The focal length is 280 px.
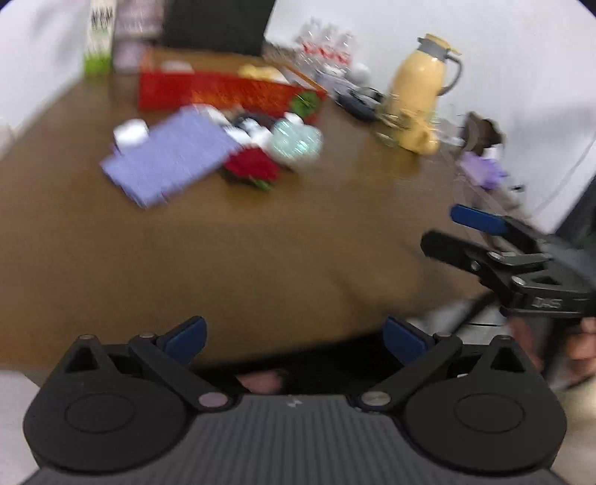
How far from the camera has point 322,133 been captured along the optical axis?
1.551 feet

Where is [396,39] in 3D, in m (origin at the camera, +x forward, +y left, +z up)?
(0.722, -0.353, 0.740)

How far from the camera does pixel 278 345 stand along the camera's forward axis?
0.18 metres

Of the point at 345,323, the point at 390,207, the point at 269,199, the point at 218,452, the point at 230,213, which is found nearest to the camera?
the point at 218,452

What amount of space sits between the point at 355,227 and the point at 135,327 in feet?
0.78

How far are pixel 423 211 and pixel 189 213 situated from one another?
333 millimetres

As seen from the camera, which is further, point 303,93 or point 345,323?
point 303,93

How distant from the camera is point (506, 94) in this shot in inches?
39.96

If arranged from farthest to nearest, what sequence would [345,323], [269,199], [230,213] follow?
[269,199] > [230,213] > [345,323]

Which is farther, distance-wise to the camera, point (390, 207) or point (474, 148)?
point (474, 148)

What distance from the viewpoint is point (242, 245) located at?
23.4 centimetres

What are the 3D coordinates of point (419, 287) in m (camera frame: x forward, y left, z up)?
(0.271, -0.130, -0.039)

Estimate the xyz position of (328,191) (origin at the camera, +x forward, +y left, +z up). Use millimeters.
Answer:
(336, -41, 72)

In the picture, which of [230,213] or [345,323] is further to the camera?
[230,213]

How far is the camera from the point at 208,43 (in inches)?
20.70

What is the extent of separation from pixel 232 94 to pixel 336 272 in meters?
0.33

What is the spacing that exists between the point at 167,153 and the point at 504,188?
3.605ft

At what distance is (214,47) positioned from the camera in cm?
53.8

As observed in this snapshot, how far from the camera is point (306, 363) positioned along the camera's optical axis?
7.11 inches

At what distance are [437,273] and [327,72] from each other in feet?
2.19

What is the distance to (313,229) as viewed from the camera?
277 millimetres

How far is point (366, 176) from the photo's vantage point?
40.5cm

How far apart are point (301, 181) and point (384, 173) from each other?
183 mm
